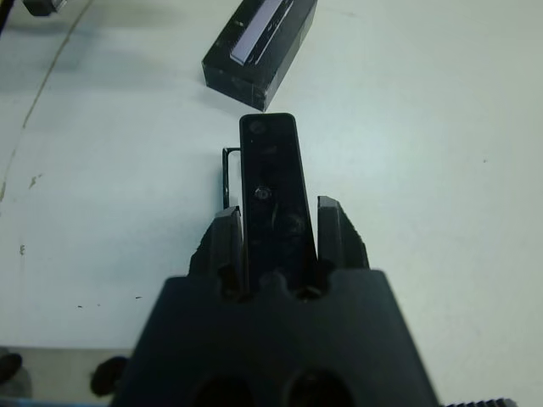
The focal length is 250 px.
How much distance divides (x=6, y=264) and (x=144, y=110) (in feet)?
0.482

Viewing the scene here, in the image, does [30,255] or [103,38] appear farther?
[103,38]

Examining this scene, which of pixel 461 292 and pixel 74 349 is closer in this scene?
pixel 74 349

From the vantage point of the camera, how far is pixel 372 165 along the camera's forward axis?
21.3cm

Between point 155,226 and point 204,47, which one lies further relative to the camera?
point 204,47

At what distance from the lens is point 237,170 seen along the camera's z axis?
0.579 feet

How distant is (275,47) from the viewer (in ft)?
0.655

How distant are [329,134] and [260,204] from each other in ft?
0.431

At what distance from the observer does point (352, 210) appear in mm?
202

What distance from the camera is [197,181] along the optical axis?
194 mm

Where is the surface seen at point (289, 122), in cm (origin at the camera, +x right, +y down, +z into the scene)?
(0.5, -4.7, 12.4)

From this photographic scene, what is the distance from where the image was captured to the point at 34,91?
19.7 cm

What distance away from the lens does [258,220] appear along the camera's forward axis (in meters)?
0.113

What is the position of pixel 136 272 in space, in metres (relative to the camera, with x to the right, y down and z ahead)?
(-0.100, 0.038, 0.175)

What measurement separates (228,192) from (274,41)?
0.425ft

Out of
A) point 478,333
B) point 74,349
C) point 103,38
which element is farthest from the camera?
point 103,38

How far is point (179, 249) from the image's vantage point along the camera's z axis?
18.1 cm

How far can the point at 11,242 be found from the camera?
17.1 centimetres

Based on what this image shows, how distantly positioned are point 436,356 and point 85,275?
0.256 metres

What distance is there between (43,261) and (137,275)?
0.064 meters

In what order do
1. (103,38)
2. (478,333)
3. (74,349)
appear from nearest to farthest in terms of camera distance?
(74,349)
(478,333)
(103,38)

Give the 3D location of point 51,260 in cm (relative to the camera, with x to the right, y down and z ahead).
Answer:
(-15.8, 3.0, 17.1)

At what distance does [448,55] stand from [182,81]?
25.9cm
